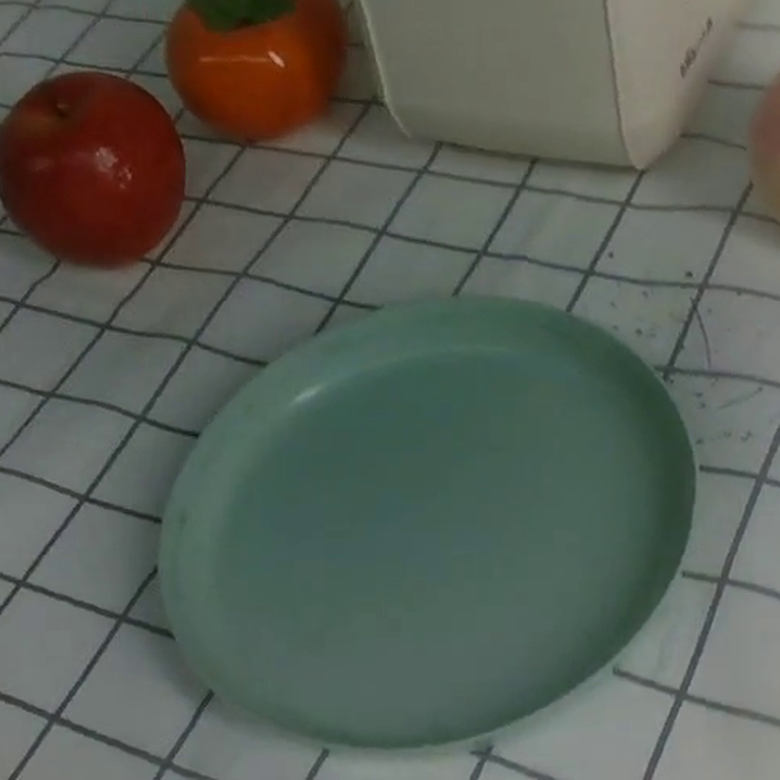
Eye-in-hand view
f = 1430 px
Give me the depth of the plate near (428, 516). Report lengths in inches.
19.8 inches.
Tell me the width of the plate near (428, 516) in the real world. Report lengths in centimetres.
18.7 centimetres.
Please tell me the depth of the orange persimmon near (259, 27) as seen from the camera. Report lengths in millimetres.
642 millimetres.
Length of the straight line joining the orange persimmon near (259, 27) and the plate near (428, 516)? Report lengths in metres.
0.258 metres.
